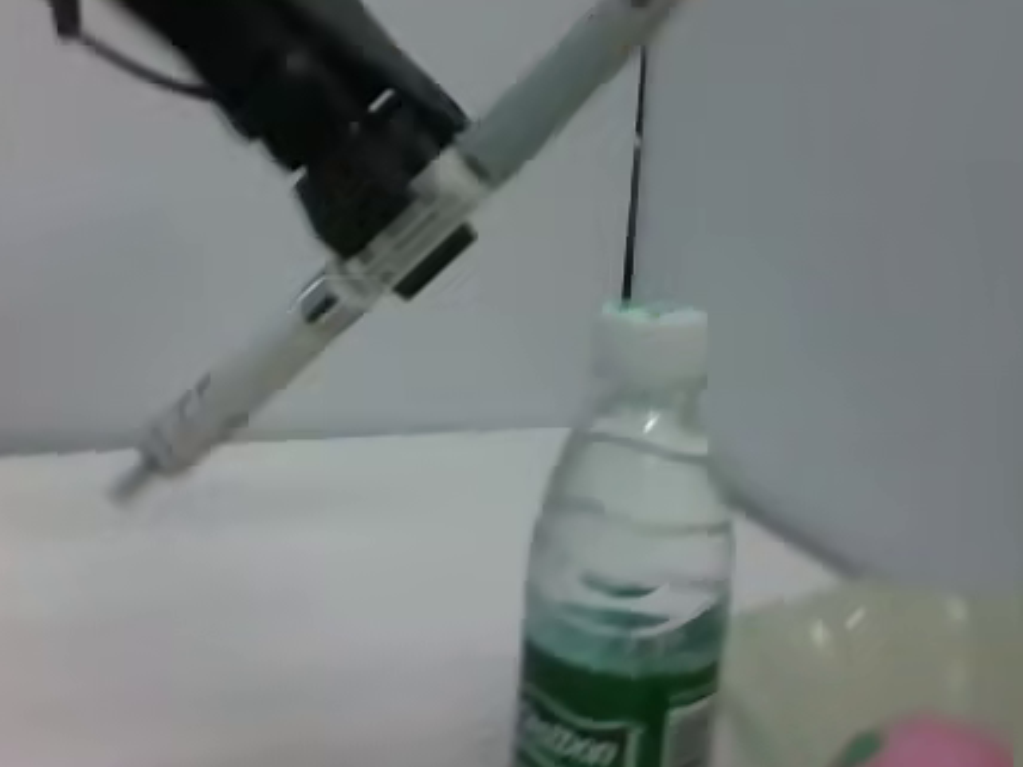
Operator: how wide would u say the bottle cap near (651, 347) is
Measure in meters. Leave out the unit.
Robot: 0.031
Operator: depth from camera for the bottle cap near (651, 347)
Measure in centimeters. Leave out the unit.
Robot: 39.8
